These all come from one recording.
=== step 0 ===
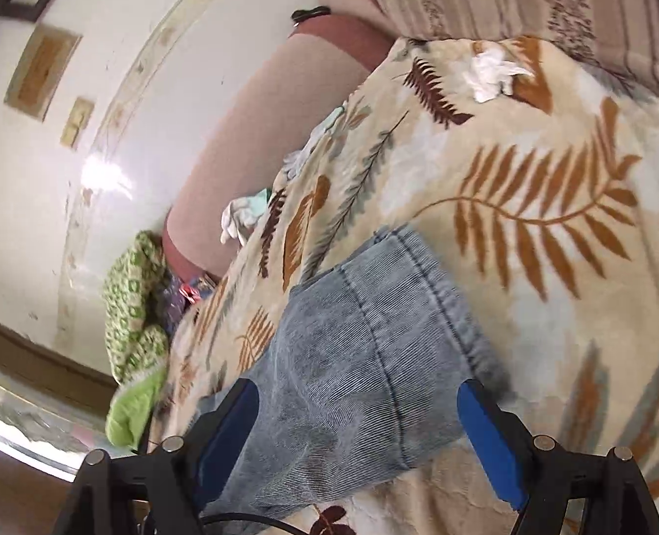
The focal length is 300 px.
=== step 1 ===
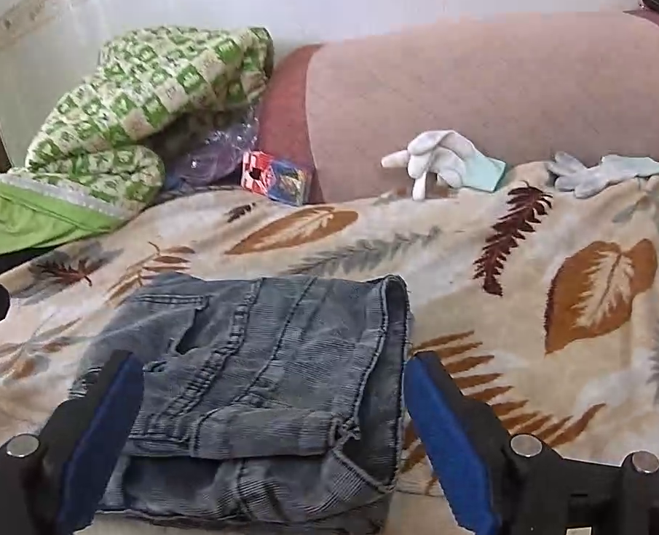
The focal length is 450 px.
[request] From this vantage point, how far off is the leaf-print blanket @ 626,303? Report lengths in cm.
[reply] 32 cm
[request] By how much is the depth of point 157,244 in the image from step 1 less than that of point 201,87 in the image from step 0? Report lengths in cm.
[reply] 17 cm
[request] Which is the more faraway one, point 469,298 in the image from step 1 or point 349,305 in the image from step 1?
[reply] point 469,298 in the image from step 1
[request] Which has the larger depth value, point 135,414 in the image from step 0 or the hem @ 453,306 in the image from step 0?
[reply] point 135,414 in the image from step 0
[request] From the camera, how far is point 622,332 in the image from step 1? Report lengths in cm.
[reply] 29 cm
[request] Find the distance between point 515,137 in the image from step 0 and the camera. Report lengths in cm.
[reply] 19 cm
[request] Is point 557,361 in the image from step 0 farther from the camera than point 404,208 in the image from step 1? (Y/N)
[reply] N
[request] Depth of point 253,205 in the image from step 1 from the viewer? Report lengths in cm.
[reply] 64 cm
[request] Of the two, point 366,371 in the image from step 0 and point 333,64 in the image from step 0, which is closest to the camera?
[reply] point 366,371 in the image from step 0
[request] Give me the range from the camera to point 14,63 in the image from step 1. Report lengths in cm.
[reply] 96 cm
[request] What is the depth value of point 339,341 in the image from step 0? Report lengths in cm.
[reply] 22 cm
